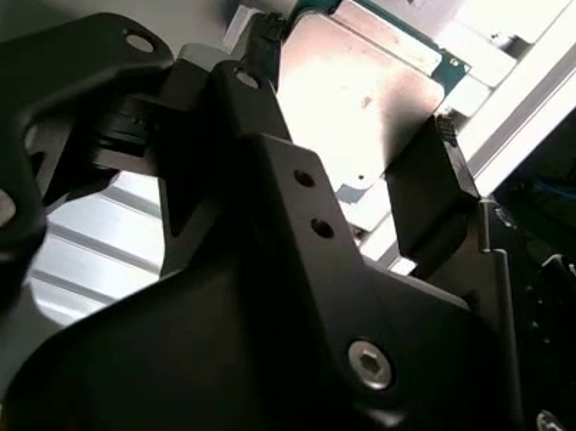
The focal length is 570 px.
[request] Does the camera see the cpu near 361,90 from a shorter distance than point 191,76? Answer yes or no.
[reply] no
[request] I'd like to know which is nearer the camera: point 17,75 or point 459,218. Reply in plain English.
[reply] Closer: point 17,75
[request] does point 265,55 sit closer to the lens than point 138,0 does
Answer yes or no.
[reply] yes
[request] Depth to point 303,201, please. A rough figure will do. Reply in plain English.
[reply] The depth is 9 centimeters.
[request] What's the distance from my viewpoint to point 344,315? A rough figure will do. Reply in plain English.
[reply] That's 7 centimeters.
